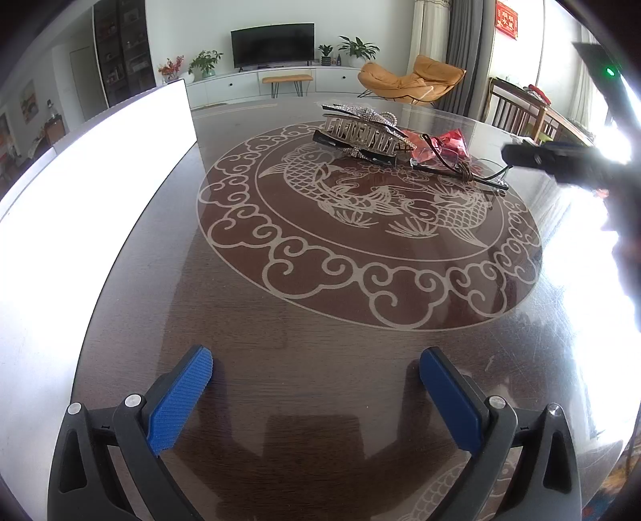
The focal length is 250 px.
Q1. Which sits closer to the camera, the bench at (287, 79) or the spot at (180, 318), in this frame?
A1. spot at (180, 318)

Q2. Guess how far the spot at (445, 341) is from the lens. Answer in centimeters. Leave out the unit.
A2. 12.0

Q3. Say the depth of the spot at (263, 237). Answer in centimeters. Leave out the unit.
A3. 16.5

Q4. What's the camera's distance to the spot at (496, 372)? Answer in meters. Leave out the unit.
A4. 0.106

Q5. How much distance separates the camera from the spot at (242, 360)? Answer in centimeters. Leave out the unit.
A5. 11.5

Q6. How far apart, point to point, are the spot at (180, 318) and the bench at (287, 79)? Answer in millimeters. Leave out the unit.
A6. 2600

